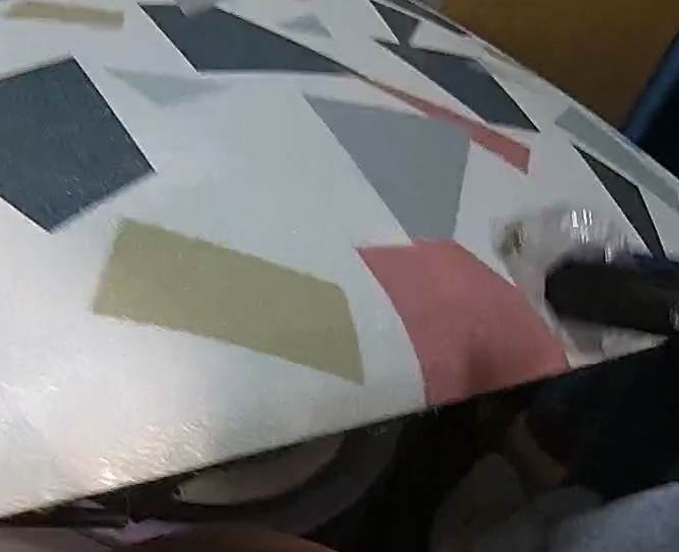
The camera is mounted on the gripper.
Query: Assess if pixel (383, 138) is at a larger distance from the camera than pixel (304, 531).
a. Yes b. No
Result: b. No
Query: Pixel (558, 105) is how far from the camera?
a. 1.082 m b. 2.135 m c. 0.549 m d. 4.210 m
Result: c. 0.549 m
Query: distance camera pixel (396, 29)
a. 2.550 m b. 0.555 m c. 1.190 m
Result: b. 0.555 m
Query: What's the spatial distance between pixel (304, 531) and pixel (655, 232)?
a. 0.577 m b. 0.142 m c. 0.226 m d. 0.361 m
Result: d. 0.361 m
Query: What is the depth value of pixel (207, 290)?
a. 0.923 m b. 0.201 m c. 0.431 m
Result: b. 0.201 m
Query: From where the camera sits, does pixel (655, 232) lie nearer than pixel (120, 278)?
a. Yes b. No
Result: b. No
